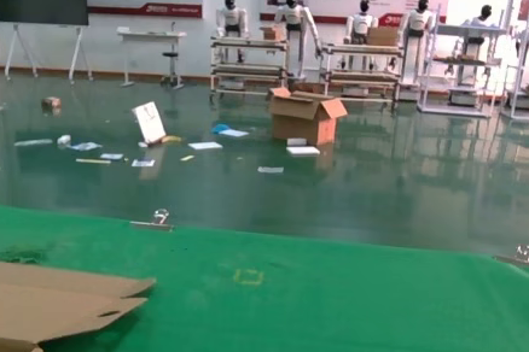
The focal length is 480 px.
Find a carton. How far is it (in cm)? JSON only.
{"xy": [304, 115], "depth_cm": 439.9}
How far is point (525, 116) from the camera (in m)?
5.576
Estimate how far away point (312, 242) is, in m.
0.788
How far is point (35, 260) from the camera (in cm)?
67.5
